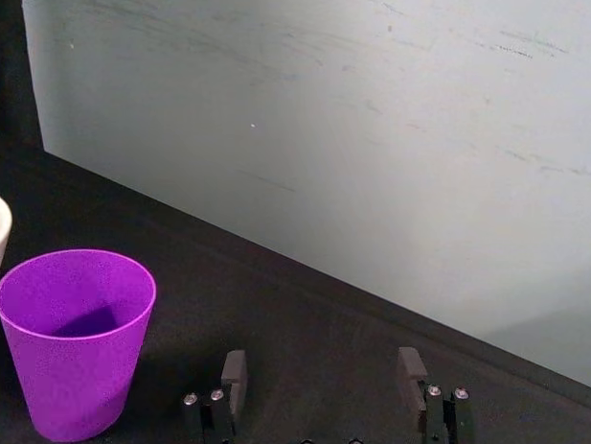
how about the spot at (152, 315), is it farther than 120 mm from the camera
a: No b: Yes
b
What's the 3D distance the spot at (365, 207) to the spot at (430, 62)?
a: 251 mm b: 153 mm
a
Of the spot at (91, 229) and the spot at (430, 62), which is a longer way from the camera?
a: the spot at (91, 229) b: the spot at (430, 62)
b
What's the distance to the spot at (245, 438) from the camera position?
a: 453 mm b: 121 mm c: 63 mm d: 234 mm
d
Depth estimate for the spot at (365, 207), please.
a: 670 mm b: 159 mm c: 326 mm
a
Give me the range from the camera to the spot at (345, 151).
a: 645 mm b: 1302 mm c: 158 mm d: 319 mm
a
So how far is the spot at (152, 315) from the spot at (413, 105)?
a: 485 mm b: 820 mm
a
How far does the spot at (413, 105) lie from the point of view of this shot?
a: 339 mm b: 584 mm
b
